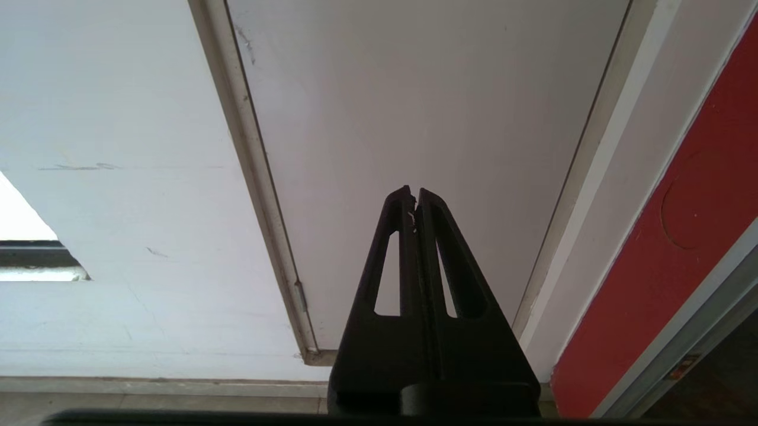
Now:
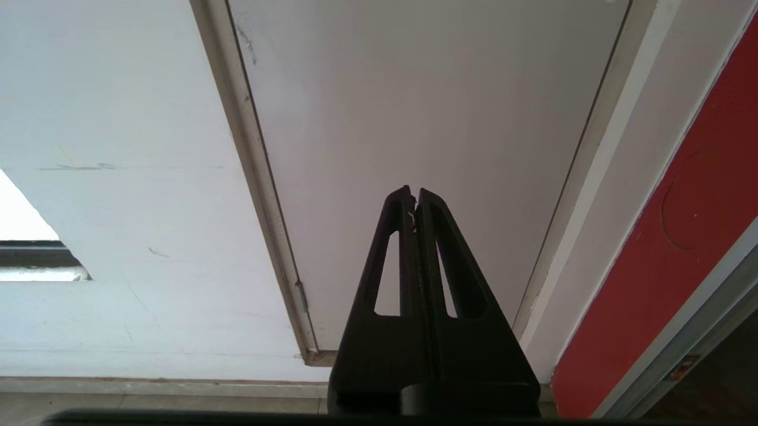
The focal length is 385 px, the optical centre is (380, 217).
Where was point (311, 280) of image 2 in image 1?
[310, 280]
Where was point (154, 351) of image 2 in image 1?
[154, 351]
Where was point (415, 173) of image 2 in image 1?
[414, 173]
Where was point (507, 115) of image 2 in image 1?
[506, 114]
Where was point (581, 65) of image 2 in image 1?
[581, 64]
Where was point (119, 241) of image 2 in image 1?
[118, 241]
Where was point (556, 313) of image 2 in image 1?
[556, 312]
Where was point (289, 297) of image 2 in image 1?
[288, 297]
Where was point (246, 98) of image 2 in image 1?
[245, 98]
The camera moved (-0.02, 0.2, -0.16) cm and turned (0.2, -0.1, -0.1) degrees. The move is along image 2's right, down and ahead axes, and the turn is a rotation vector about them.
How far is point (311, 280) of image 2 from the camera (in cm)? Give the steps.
Match in image 1: (310, 280)
Lens distortion: small
Without the rotation = (310, 280) rotated by (-0.2, 0.1, 0.1) degrees = (311, 281)
Shift in y = 281 − 280 = 1 px, too small to triangulate
Estimated depth ≈ 84.3 cm
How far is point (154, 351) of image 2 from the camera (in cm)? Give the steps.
Match in image 1: (154, 351)
Lens distortion: small
Without the rotation = (154, 351) rotated by (-0.2, 0.1, 0.1) degrees = (154, 352)
Shift in y = 352 − 351 = 1 px, too small to triangulate
Estimated depth ≈ 100.3 cm
